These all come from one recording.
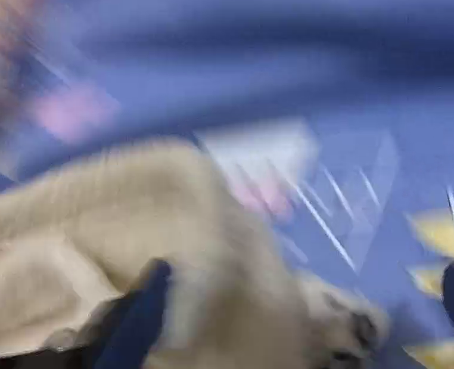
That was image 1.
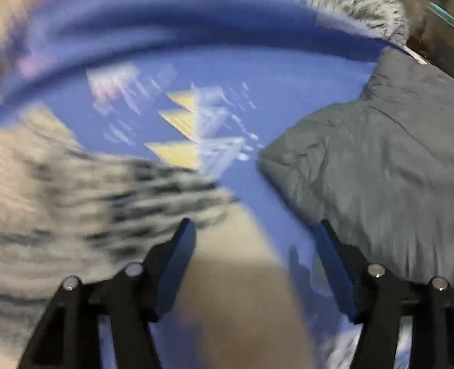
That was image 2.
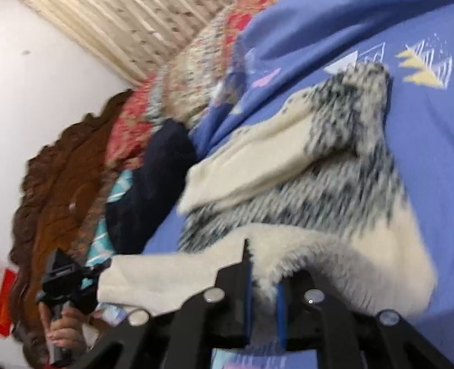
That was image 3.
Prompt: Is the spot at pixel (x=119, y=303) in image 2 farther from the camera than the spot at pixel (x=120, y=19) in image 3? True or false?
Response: false

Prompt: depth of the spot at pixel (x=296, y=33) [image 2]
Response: roughly 294 mm

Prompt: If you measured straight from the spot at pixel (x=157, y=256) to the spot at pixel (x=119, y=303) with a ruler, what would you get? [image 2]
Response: roughly 31 mm

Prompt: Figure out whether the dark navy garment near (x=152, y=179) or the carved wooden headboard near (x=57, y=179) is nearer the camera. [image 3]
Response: the dark navy garment

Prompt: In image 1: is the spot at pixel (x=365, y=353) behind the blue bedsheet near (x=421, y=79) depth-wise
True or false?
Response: false

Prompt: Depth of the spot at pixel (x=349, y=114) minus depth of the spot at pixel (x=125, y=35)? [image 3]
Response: roughly -1011 mm

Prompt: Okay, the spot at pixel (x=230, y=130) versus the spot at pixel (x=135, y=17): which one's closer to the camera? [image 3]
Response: the spot at pixel (x=230, y=130)

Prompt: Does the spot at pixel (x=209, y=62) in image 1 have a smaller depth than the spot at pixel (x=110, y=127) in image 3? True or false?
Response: true

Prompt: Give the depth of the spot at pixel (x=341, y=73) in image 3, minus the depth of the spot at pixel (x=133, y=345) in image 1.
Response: 225 mm

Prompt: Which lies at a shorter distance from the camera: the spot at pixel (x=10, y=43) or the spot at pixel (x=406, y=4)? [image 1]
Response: the spot at pixel (x=406, y=4)

